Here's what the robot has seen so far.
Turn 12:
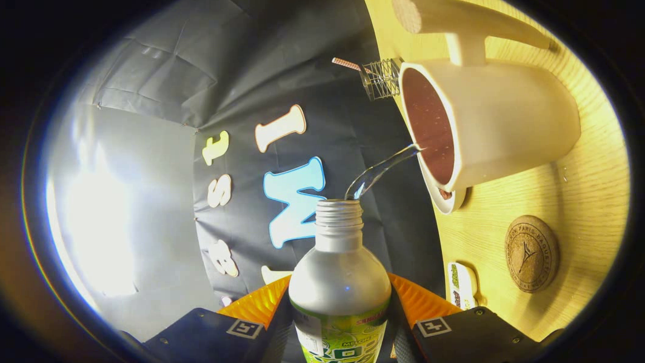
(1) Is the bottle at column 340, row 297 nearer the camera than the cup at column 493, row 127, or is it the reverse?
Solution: The cup
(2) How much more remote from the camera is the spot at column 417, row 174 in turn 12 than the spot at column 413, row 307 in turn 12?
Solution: Around 47.9 centimeters
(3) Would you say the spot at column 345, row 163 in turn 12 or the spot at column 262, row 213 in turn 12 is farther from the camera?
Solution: The spot at column 262, row 213 in turn 12
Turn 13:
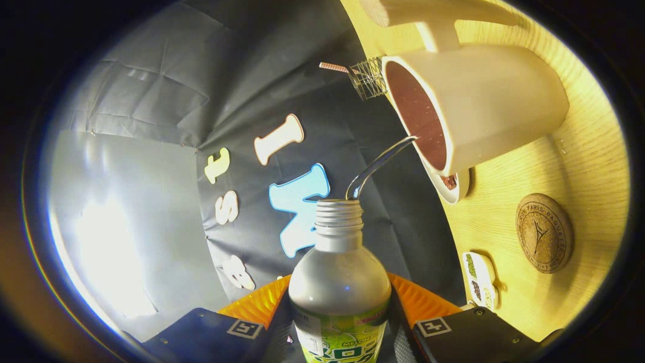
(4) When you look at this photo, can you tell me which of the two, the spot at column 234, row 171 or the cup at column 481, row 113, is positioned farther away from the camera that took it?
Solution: The spot at column 234, row 171
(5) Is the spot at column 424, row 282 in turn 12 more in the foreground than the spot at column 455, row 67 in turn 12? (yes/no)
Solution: No
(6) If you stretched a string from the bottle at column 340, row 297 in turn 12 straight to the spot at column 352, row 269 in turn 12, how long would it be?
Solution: Around 1.8 centimeters
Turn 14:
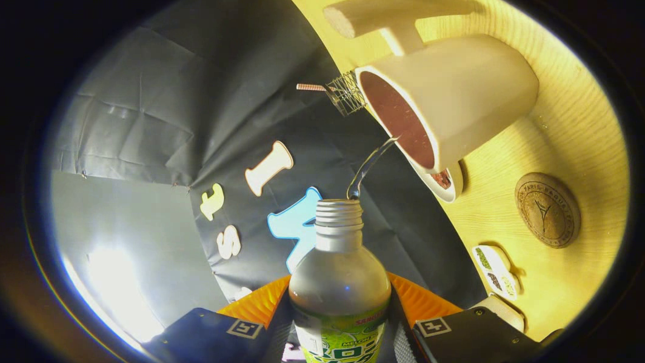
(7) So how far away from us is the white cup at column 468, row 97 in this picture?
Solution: Around 5.3 centimeters
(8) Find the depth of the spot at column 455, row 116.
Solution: Around 5.6 centimeters
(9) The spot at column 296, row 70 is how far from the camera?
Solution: Around 75.8 centimeters
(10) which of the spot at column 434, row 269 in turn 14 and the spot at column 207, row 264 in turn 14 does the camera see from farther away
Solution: The spot at column 207, row 264 in turn 14
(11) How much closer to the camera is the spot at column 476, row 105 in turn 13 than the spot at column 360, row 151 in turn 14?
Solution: 61.4 centimeters
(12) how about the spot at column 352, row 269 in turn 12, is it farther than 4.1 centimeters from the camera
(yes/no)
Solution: Yes
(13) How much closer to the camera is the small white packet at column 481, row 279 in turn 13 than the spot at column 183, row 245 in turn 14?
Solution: 87.5 centimeters
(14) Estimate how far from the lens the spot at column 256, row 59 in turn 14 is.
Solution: Around 66.2 centimeters
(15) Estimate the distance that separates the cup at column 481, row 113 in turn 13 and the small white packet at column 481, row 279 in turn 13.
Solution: Around 32.5 centimeters
